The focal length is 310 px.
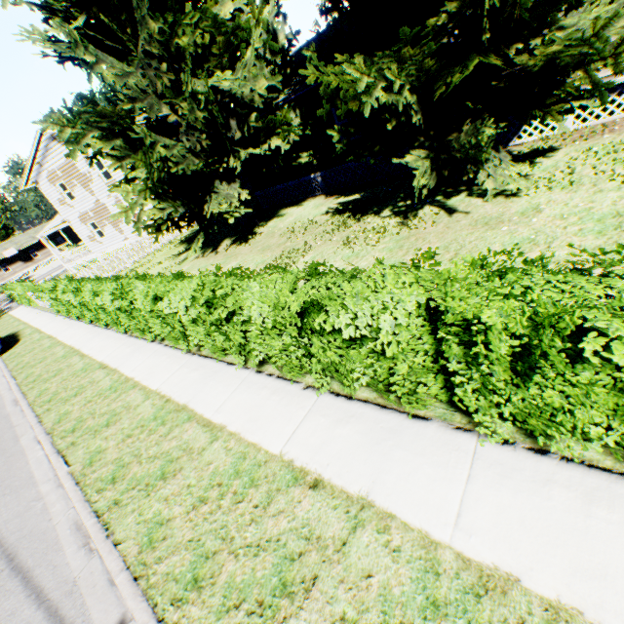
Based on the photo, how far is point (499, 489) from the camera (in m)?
2.95

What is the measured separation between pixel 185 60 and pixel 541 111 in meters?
11.8

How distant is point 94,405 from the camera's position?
292 inches

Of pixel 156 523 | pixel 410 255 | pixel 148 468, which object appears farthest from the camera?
pixel 410 255

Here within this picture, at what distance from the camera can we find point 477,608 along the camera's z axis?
2389 millimetres

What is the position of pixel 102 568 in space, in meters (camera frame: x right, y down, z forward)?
(-2.70, 3.32, 4.03)

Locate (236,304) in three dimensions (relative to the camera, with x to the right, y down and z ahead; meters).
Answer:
(-1.20, -0.12, 4.97)

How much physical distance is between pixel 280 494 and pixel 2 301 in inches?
1942

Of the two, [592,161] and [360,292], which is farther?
[592,161]

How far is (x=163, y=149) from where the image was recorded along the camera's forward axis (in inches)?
443

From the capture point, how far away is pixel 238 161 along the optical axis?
12133 mm

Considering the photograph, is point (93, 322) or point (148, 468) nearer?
point (148, 468)

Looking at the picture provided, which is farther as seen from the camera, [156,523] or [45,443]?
[45,443]

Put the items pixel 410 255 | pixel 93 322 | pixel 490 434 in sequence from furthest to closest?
1. pixel 93 322
2. pixel 410 255
3. pixel 490 434

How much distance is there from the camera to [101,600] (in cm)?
370

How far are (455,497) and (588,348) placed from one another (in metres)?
1.90

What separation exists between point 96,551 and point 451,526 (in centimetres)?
467

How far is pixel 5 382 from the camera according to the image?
11898mm

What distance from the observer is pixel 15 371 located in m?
12.1

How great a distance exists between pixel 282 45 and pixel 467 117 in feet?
27.2

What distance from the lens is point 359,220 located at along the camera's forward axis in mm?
10906

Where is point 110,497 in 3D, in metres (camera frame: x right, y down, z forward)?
(-3.10, 2.86, 4.81)

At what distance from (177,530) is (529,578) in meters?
3.74
